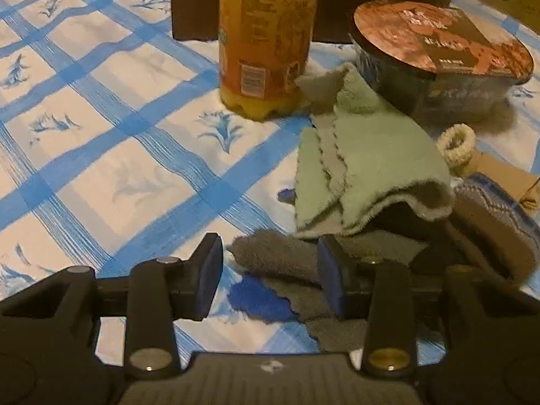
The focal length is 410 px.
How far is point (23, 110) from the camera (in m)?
0.361
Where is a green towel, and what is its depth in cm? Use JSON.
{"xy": [364, 158], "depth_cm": 30.5}
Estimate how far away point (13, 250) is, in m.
0.261
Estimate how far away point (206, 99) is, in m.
0.400
